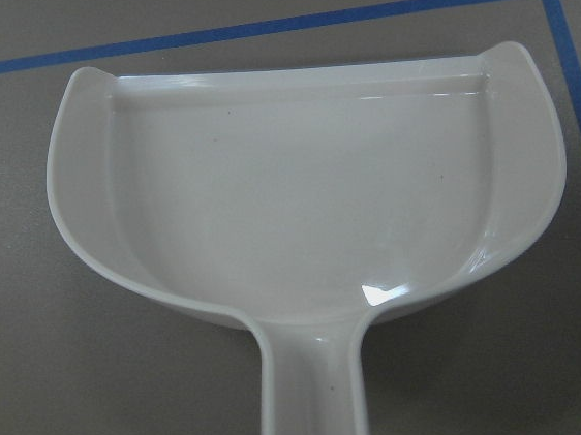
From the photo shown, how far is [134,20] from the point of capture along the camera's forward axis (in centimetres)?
32.6

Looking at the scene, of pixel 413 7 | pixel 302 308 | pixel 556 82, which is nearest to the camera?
pixel 302 308

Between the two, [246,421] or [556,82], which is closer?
[246,421]

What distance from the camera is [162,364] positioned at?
258 millimetres

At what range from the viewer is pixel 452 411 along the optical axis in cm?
23.8

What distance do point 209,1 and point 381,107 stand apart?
0.474 feet

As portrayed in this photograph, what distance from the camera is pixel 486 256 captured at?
227 millimetres

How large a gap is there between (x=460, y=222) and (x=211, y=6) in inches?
8.46

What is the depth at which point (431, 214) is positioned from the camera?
0.254m

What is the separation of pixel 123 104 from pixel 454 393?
0.240 m

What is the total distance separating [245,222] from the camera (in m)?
0.260

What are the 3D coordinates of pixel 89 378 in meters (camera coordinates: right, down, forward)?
(-0.110, 0.088, 0.260)

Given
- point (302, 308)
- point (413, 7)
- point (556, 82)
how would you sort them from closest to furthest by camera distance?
point (302, 308) < point (556, 82) < point (413, 7)

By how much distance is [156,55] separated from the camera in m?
0.316

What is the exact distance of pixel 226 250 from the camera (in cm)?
25.6

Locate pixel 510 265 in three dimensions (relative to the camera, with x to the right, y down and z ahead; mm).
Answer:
(115, 25, 255)

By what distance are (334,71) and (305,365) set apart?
183 millimetres

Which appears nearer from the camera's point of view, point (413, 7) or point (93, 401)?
point (93, 401)

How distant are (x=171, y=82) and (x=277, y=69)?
0.218 ft

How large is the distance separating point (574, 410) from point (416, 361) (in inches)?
3.00

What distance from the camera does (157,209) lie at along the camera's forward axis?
0.261 m

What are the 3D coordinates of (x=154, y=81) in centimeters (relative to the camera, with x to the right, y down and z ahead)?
(-8.1, -8.1, 28.3)

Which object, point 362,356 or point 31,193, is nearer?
point 362,356
